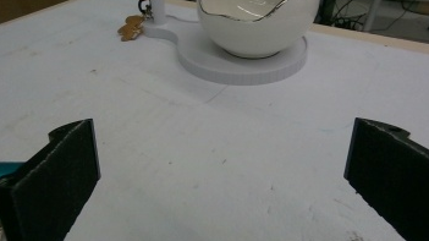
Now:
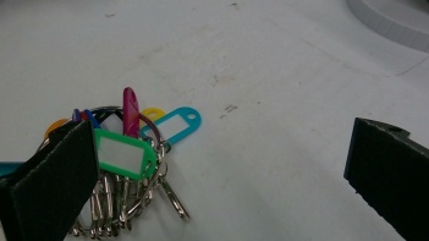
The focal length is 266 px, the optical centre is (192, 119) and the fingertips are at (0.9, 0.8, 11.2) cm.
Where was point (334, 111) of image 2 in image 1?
[159, 137]
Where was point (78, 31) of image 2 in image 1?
out of view
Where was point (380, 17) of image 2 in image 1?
[193, 65]
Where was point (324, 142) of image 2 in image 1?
[148, 160]
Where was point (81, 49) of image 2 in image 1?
out of view
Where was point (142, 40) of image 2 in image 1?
[9, 112]
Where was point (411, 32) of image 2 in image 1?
[211, 72]
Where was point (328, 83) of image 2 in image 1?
[157, 118]
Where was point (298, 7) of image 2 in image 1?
[143, 66]
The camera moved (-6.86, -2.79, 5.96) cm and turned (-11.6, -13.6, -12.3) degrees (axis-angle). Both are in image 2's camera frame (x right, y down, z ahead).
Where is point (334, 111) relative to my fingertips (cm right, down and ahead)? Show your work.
Match in image 1: (159, 137)
Lens distortion: small
Without the rotation = (159, 137) rotated by (11.6, 13.6, 12.3) degrees = (225, 82)
Parallax in x = 225 − 334 = -109 px
Pixels from centre = 225 − 192 = 33 px
Depth = (focal length × move right − pixels from centre × move ahead) / parallax = (266 × (-6.86) − 33 × 5.96) / (-109) = (-1824.76 − 196.68) / (-109) = -2021.44 / (-109) = 18.5 cm
Right of the camera = (x − centre x) × depth / focal length = (334 − 192) × 18.5 / 266 = 9.9 cm
Down from the camera = (y − centre y) × depth / focal length = (111 − 119) × 18.5 / 266 = -0.6 cm
From the fingertips = (right, down, depth) − fingertips = (9.9, -0.6, 18.5) − (0.9, 0.8, 11.2) = (9.0, -1.4, 7.3) cm
Would the fingertips close on that exact spot? no
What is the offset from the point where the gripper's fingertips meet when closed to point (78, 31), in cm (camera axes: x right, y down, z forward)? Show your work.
Match in image 1: out of view, so can't triangulate
Estimated depth ≈ 28.0 cm
Right of the camera = (x − centre x) × depth / focal length = (78 − 192) × 28.0 / 266 = -12.0 cm
Down from the camera = (y − centre y) × depth / focal length = (31 − 119) × 28.0 / 266 = -9.3 cm
From the fingertips = (right, down, depth) − fingertips = (-12.0, -9.3, 28.0) − (0.9, 0.8, 11.2) = (-12.9, -10.1, 16.8) cm
Would the fingertips close on that exact spot? no
